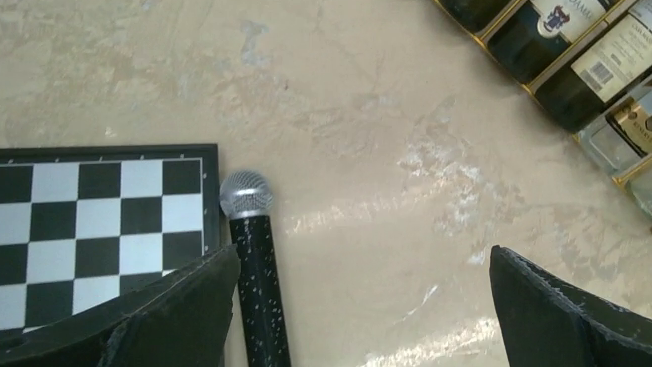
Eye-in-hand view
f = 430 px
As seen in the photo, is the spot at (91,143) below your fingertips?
No
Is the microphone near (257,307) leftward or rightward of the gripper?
Left
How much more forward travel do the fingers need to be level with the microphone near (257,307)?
Around 0.096m
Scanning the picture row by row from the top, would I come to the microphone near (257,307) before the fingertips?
No
